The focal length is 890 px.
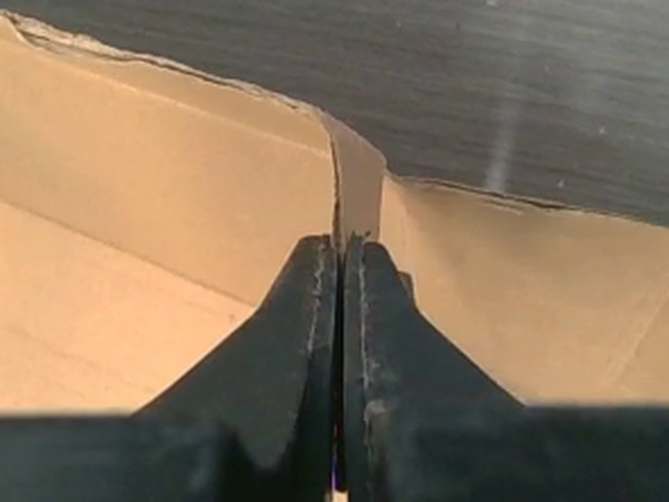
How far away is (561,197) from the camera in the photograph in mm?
339

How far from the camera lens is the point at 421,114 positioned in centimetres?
35.1

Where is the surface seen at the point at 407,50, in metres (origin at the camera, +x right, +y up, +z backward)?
(0.030, 0.080, -0.349)

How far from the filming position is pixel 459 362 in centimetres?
9.3

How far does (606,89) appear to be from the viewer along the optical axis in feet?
1.07

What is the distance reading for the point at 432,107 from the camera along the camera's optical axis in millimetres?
349

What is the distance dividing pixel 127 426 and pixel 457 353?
0.209 feet

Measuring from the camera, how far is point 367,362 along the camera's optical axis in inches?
3.68

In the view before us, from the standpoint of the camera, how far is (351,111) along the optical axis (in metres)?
0.36

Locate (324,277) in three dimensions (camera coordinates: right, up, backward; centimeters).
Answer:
(-0.1, -0.3, -12.3)

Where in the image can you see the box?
(91, 148)

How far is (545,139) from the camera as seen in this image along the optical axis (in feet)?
1.11
